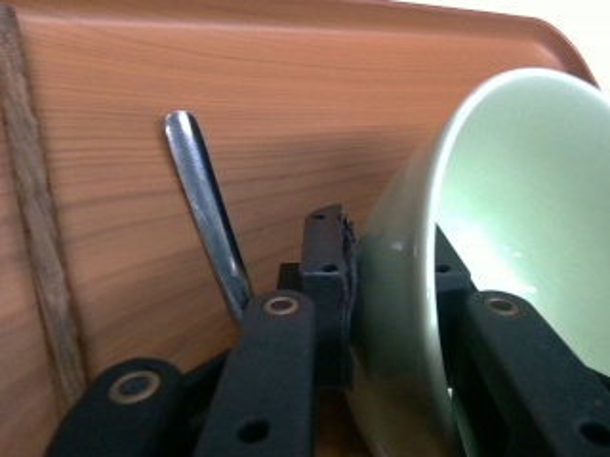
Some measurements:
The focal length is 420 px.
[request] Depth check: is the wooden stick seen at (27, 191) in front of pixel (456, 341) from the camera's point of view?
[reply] No
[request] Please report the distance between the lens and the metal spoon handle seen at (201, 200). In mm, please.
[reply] 120
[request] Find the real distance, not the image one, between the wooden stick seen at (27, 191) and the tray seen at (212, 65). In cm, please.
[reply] 6.8
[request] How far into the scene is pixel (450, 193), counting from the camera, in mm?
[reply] 147
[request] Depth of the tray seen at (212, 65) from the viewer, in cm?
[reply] 13.9
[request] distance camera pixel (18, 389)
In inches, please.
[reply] 3.5
